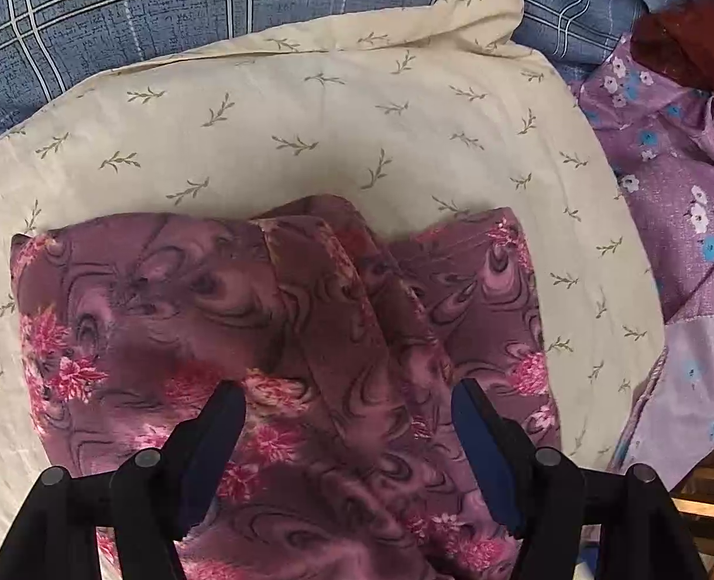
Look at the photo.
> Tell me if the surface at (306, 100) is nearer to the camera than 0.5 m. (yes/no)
Yes.
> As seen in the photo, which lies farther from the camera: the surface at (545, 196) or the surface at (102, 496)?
The surface at (545, 196).
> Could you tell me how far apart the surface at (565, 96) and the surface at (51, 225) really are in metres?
0.401 m.
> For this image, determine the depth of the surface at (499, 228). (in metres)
0.188 m.
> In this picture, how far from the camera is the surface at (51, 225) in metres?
0.164 m.
